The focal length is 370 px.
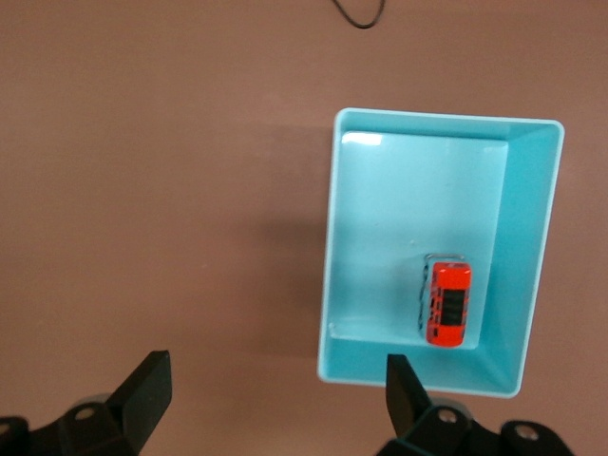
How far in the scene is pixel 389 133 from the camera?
0.490 metres

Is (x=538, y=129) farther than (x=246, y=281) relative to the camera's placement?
No

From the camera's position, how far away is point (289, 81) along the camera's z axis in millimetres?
488

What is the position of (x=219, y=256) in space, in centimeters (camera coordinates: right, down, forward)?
(-12.5, 4.0, 53.1)

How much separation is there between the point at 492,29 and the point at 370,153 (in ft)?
0.708

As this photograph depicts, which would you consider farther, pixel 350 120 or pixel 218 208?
pixel 218 208

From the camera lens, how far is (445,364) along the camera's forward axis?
0.488 metres

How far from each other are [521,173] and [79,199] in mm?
601

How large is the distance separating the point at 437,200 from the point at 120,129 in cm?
45.1

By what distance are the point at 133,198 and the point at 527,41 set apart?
568mm

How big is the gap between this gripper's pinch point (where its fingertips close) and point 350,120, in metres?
0.333

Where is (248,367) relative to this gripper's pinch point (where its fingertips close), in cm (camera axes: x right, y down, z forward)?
(-7.7, 14.9, 39.1)

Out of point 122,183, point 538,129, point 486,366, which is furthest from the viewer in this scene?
point 122,183

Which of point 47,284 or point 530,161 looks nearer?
point 530,161

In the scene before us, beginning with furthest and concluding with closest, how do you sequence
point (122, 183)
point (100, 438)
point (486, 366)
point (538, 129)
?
point (122, 183), point (486, 366), point (538, 129), point (100, 438)

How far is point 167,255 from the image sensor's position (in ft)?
1.756

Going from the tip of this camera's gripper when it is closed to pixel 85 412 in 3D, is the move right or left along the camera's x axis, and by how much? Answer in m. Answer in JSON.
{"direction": "left", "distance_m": 0.053}

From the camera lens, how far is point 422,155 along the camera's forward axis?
1.614ft

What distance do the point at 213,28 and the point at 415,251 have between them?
40.7 cm

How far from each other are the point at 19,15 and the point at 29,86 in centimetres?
9.1

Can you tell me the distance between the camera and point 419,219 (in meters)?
0.506

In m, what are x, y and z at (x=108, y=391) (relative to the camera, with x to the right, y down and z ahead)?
(-0.313, 0.257, 0.577)

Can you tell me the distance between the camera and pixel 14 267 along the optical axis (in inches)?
21.78

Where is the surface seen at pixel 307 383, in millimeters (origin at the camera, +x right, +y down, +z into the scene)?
(1, 232, 553)

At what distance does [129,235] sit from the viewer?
0.534 meters

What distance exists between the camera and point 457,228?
50.5 centimetres

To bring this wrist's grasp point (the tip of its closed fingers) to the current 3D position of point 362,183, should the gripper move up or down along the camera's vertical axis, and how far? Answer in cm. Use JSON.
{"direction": "up", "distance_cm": 12.2}
